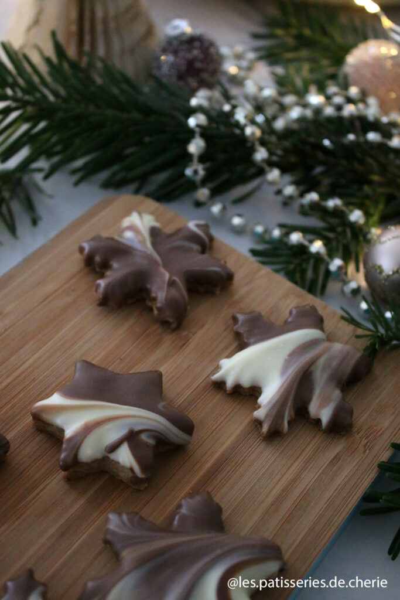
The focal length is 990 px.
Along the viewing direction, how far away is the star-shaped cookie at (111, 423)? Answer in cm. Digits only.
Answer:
35.0
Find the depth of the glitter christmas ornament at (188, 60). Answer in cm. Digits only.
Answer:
46.8
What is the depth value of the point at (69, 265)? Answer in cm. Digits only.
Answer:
40.8
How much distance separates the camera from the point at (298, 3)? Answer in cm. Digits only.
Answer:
51.1
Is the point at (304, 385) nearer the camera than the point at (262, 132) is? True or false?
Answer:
true
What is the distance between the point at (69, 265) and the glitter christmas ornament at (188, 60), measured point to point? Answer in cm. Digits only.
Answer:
12.6
